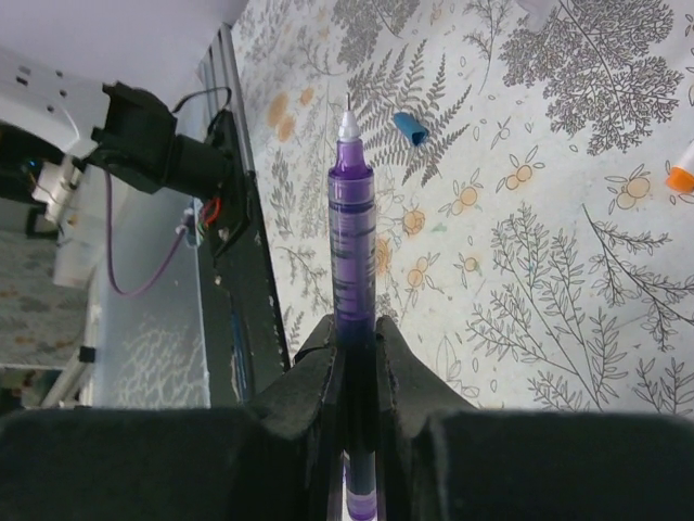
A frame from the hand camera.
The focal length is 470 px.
(1) Estimate the camera's range to point (670, 340). Use mm.
Solution: 185 mm from the camera.
(2) Work out how far point (468, 220) is from the camera's viewpoint. Use mm.
Solution: It's about 278 mm away.
(3) Which object, point (381, 378) or point (198, 127), has more distance to the camera?
Solution: Point (198, 127), by depth.
(4) Find out if point (182, 331) is farther than 230 mm from the camera
Solution: yes
(5) Can you tell how far point (587, 243) is from the camera? Use mm.
Solution: About 221 mm.
(6) Report the depth value at point (664, 41). Use mm.
Solution: That's 215 mm.
(7) Taking depth into account, what's the distance between point (198, 127) and point (182, 331)? Use mm.
Solution: Somewhere around 296 mm.
